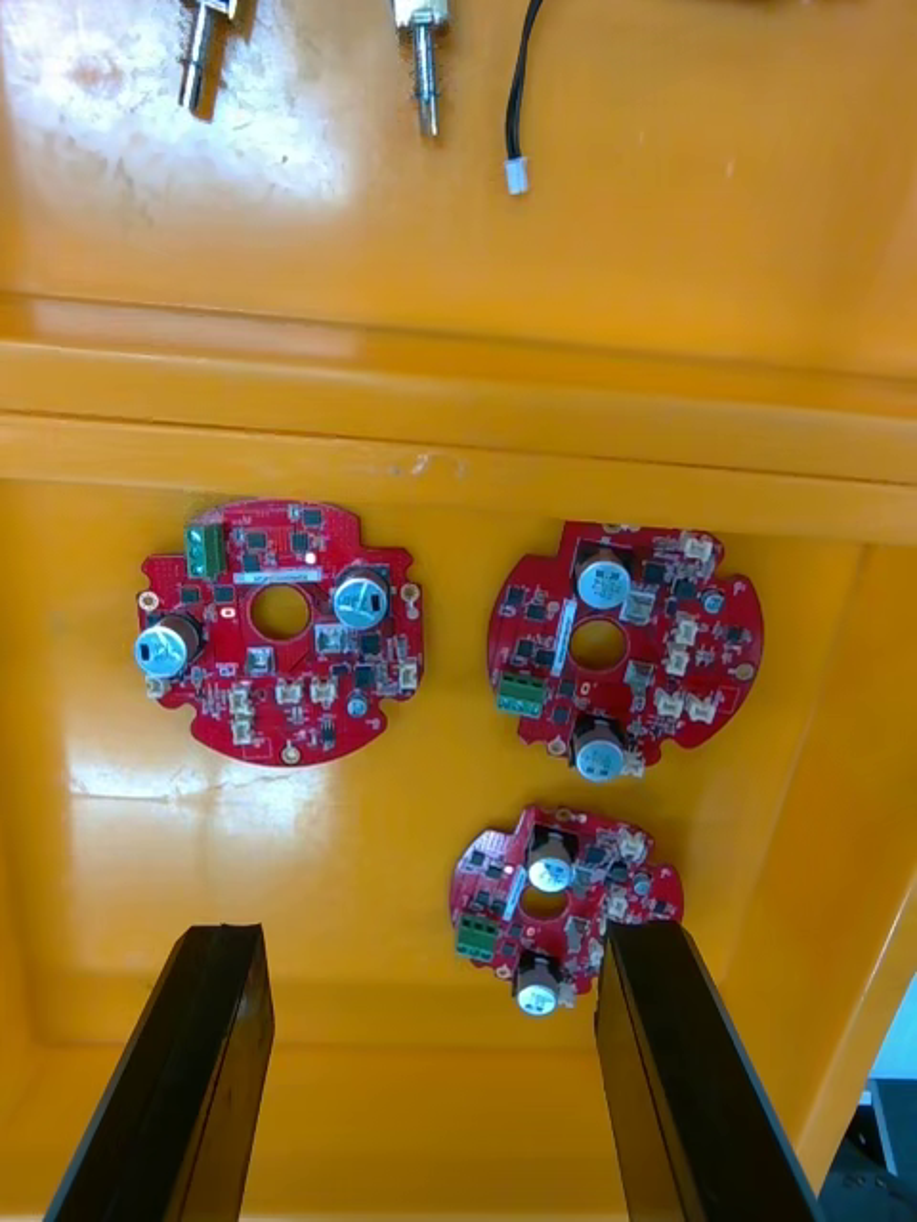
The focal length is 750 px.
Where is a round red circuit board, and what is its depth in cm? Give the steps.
Position in the image: (488, 902)
Opposite edges: (472, 962), (641, 829)
Apparent size = √((641 − 472)² + (962 − 829)²) = 215 px
True size ≈ 8.5 cm
Depth = focal length × true size ÷ apparent size = 750 × 8.5 ÷ 215 = 29.7 cm
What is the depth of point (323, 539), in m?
0.239
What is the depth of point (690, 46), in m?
0.195
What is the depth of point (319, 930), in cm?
30.8
